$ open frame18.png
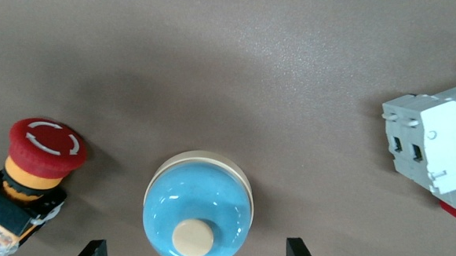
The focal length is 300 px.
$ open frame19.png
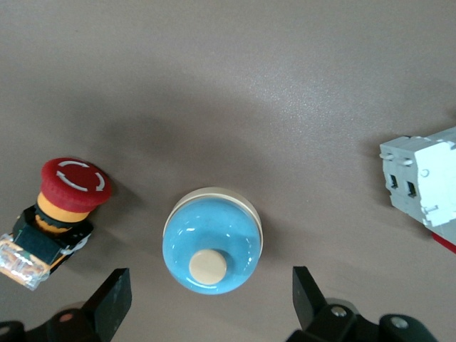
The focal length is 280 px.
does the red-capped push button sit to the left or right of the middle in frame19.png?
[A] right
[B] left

B

